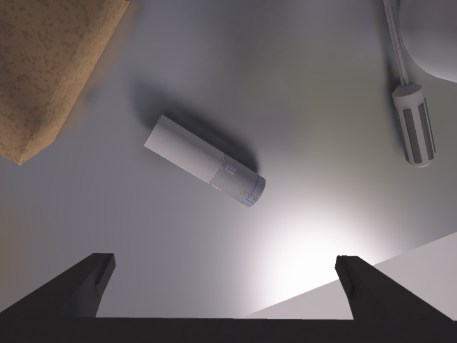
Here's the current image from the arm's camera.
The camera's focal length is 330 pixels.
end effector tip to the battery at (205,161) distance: 50 millimetres
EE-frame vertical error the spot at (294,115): up by 48 millimetres
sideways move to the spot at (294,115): right by 36 millimetres
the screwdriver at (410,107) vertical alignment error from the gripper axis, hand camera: up by 56 millimetres
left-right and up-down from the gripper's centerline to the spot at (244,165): right by 10 millimetres and up by 20 millimetres
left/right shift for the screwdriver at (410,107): right by 89 millimetres
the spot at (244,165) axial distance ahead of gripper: 57 millimetres
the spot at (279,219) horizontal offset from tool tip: right by 33 millimetres
